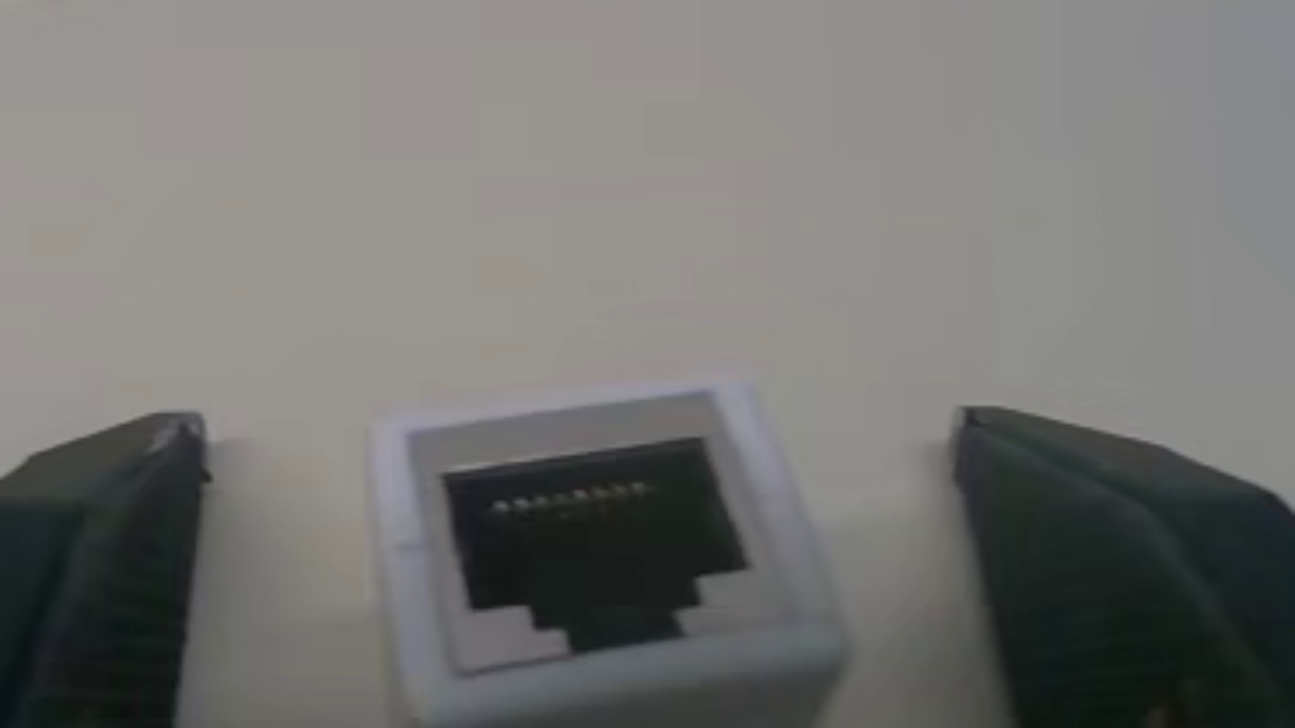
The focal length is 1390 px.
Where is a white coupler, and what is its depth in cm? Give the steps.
Position in the image: (603, 663)
Edges: (395, 705), (841, 659)
Span in pixels = sqrt((841 - 395)^2 + (705 - 659)^2) = 448 px
Real span ≈ 2.2 cm
Depth = focal length * real span / span in pixels = 1390 * 2.2 / 448 = 6.8 cm
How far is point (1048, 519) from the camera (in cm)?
8.7
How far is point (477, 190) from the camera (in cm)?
12.5
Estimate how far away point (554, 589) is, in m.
0.072
